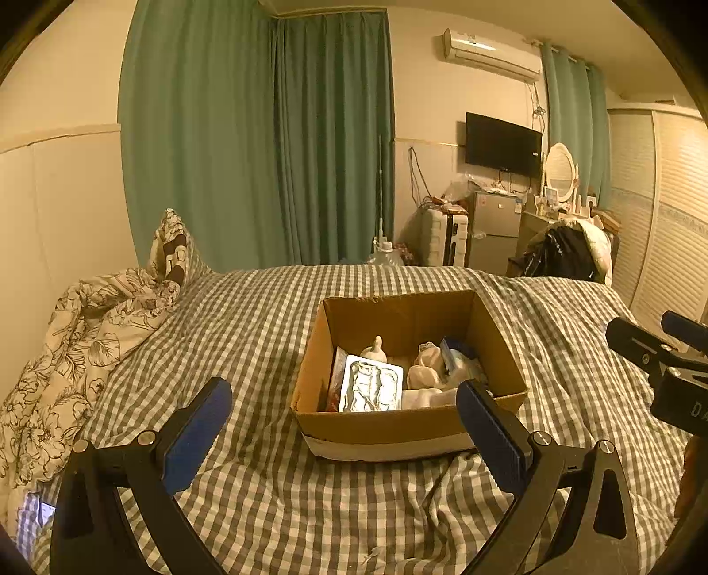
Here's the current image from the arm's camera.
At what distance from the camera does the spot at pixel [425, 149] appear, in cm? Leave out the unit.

176.0

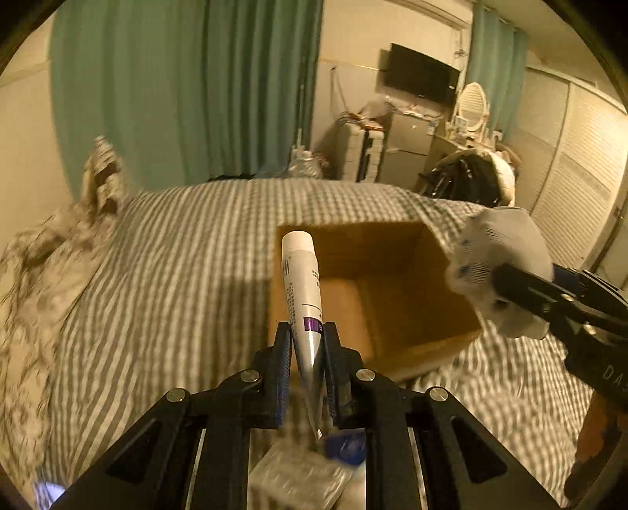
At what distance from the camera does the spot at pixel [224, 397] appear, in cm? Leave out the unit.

6.4

